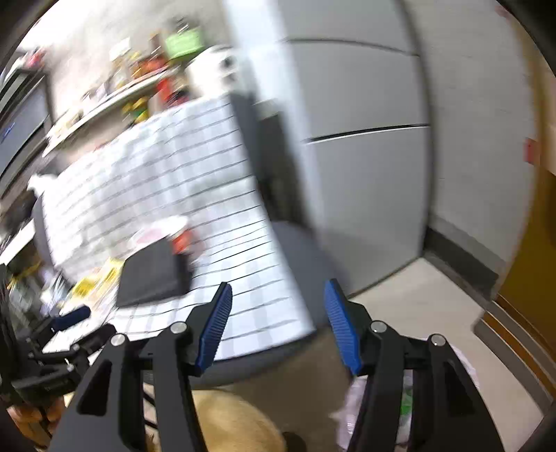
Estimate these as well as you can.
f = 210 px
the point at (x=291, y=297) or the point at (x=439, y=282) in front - the point at (x=291, y=297)
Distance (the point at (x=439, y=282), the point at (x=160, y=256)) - 98.4 cm
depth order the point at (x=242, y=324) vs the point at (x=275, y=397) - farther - the point at (x=275, y=397)
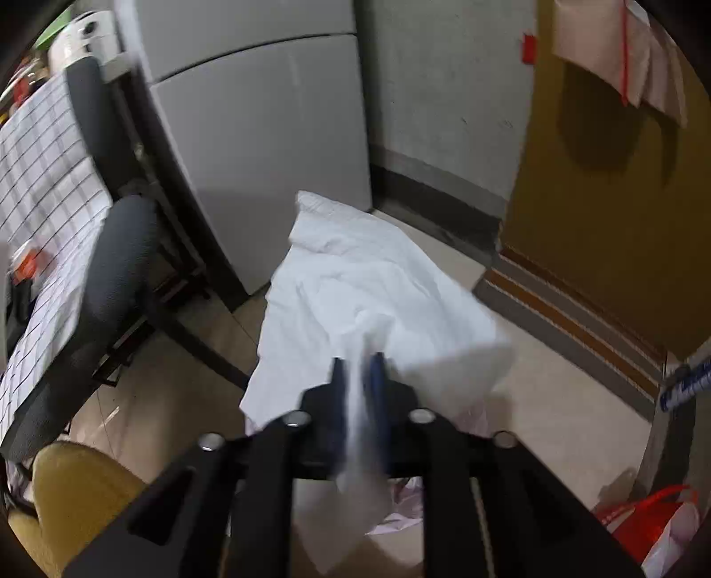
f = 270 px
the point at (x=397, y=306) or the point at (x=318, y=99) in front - the point at (x=397, y=306)
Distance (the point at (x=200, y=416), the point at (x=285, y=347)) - 58.1 cm
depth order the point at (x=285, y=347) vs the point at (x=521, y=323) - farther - the point at (x=521, y=323)
